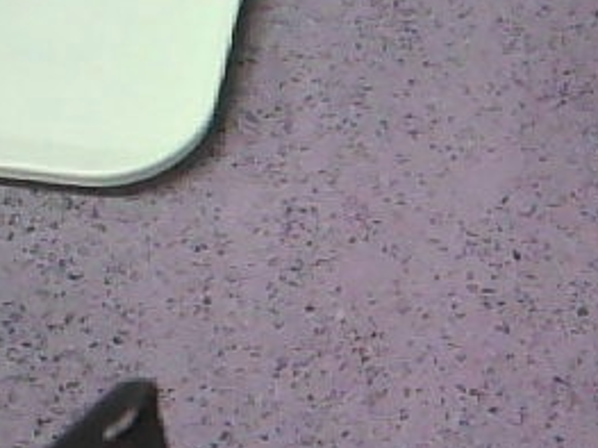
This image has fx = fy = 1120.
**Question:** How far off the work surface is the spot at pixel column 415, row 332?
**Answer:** It's 0 mm up.

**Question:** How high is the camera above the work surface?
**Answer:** It's 300 mm up.

